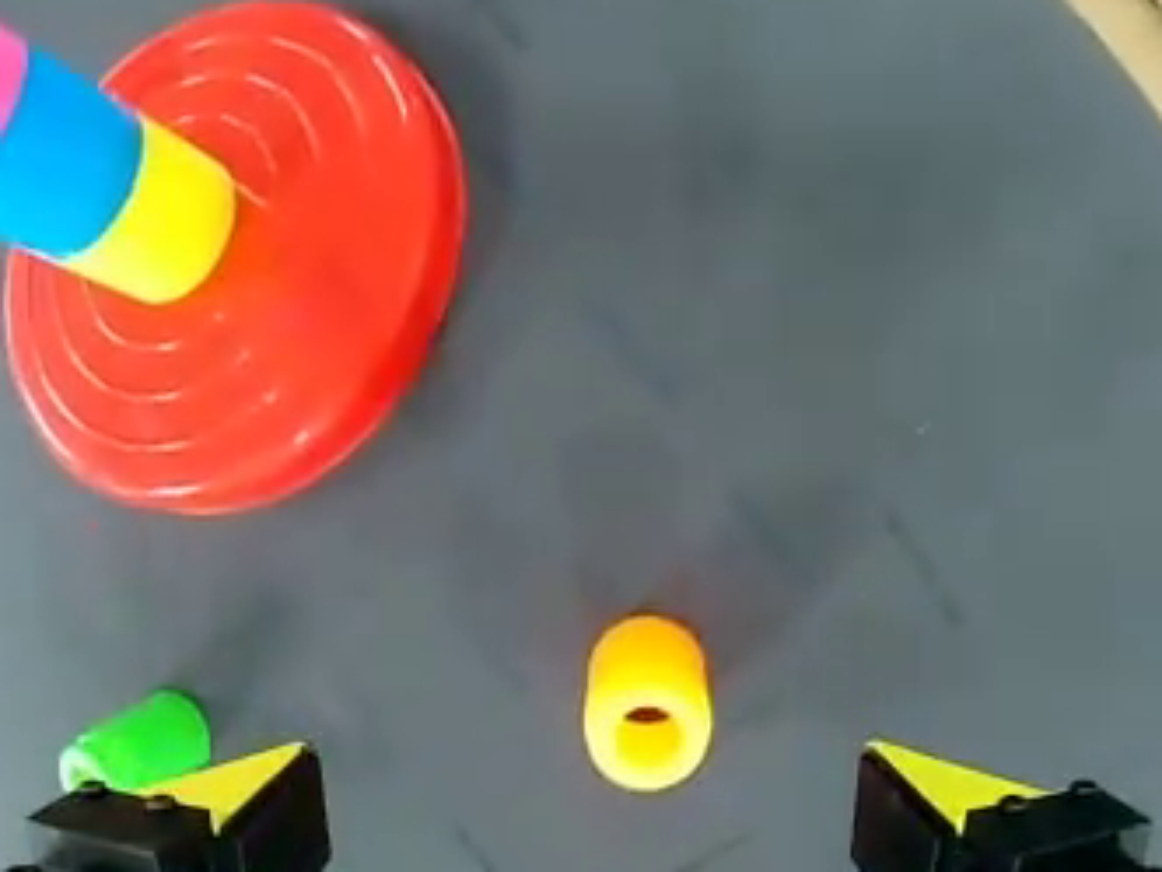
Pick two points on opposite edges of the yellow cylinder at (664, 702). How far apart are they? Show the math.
Physical size ≈ 2.7 cm
Endpoints: (586, 702), (708, 702)
Size in pixels = 708 - 586 = 122 px
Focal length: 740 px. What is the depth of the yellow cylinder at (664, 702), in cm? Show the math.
Depth = focal length · physical size / size in pixels = 740 · 2.7 / 122 = 16.4 cm
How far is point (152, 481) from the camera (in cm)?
18.7
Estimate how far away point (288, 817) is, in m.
0.092
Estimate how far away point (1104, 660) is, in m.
0.194
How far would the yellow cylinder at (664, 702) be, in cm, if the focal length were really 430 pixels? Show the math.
Depth = focal length · physical size / size in pixels = 430 · 2.7 / 122 = 9.5 cm
